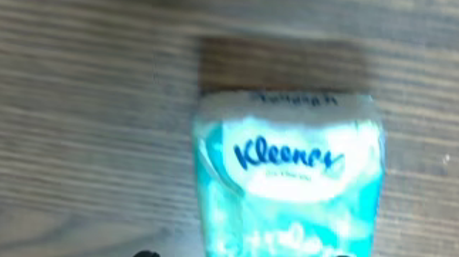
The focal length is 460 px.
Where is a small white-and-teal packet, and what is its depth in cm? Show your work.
Location: (289, 145)
Edges: (201, 207), (377, 207)
Size in the image = 377 - 201 = 176 px
Actual size ≈ 5.0 cm
Distance from the camera = focal length × actual size / size in the image = 460 × 5.0 / 176 = 13.1 cm
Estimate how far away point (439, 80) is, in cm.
14.1
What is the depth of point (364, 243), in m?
0.134
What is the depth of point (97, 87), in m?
0.146
